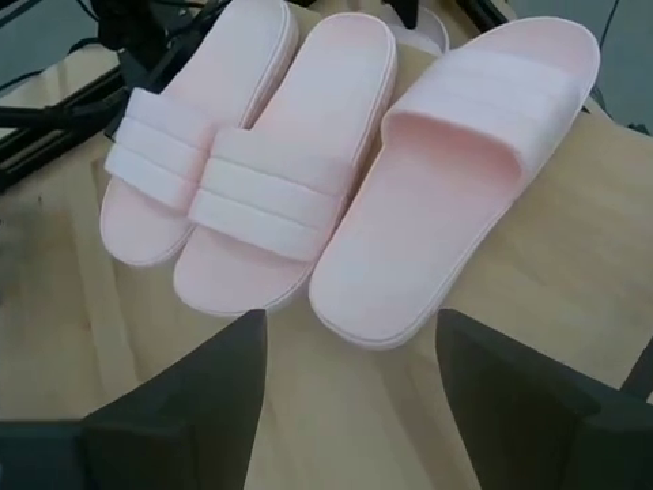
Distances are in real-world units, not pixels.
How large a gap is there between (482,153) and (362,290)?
10.7cm

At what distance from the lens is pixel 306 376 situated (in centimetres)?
43.9

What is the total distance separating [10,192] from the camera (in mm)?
653

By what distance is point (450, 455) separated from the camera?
1.257 ft

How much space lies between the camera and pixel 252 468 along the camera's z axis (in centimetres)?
42.4

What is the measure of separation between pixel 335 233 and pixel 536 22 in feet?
0.628

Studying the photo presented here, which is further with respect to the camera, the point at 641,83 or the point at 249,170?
the point at 641,83

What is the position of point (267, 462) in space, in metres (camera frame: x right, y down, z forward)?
(-0.058, 0.211, 0.422)

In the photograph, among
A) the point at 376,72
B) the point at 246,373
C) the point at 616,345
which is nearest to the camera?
the point at 246,373

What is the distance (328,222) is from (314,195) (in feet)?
0.066

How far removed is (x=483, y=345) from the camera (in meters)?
0.084

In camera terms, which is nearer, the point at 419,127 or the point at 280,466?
the point at 419,127

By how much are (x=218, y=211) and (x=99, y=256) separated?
1.166ft

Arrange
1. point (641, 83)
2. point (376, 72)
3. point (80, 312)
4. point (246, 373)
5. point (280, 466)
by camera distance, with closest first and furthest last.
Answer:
1. point (246, 373)
2. point (376, 72)
3. point (280, 466)
4. point (80, 312)
5. point (641, 83)

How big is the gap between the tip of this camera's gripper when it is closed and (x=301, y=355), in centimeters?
35.2

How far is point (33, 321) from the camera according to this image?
557 mm

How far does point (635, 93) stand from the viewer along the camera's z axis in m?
1.314

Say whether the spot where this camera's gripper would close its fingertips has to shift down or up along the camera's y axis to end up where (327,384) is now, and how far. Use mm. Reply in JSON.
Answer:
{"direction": "down", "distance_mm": 118}

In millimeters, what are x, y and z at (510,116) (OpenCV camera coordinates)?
(102, -71, 246)

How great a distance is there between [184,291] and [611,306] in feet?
0.865

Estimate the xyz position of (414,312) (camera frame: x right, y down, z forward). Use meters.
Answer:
(0.051, 0.039, 0.257)

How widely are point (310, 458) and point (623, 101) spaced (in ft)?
4.652

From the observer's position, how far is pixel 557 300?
260mm

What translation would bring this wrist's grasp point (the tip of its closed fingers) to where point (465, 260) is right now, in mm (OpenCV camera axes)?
(76, -9, 154)

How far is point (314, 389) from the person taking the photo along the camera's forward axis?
1.417ft

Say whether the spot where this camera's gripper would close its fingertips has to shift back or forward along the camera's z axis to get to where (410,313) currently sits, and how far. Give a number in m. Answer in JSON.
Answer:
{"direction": "forward", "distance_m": 0.148}

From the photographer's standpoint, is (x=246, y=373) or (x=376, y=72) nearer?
(x=246, y=373)
